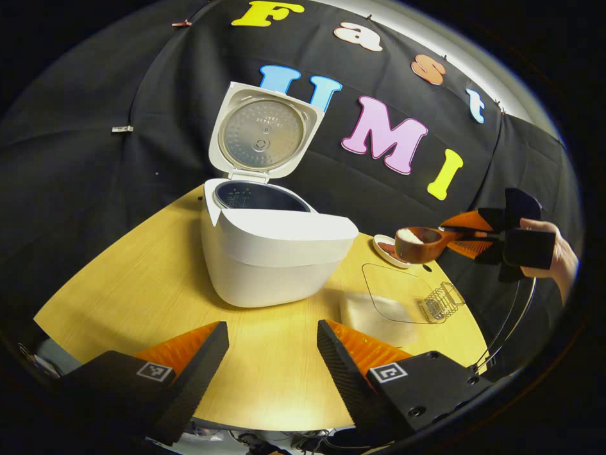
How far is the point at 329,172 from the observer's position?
80.6 cm

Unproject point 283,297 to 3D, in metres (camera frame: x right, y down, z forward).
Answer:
(-0.030, 0.135, 0.329)

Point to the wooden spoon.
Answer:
[423, 244]

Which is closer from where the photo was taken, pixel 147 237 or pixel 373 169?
pixel 147 237

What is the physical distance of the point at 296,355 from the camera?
26.9 centimetres

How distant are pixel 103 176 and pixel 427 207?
1.47m

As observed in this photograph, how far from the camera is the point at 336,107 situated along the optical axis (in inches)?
26.94

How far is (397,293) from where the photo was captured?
0.53 meters

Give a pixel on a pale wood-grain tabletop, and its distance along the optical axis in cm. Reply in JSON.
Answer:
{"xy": [147, 285], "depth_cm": 26.9}

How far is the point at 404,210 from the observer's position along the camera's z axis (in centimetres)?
89.8

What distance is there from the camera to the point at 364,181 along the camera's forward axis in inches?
32.72

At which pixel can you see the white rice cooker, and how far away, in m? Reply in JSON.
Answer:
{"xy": [276, 253], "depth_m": 0.247}

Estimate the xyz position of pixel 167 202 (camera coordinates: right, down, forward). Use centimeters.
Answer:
(-60.8, -13.4, 77.2)

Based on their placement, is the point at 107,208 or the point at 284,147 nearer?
the point at 284,147

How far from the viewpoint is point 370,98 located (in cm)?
66.1

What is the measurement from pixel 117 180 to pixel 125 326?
777 mm

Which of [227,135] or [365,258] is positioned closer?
[227,135]

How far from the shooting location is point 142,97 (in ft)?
1.55

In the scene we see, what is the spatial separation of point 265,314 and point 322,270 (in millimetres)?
136

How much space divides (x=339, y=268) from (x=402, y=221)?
55.5 cm
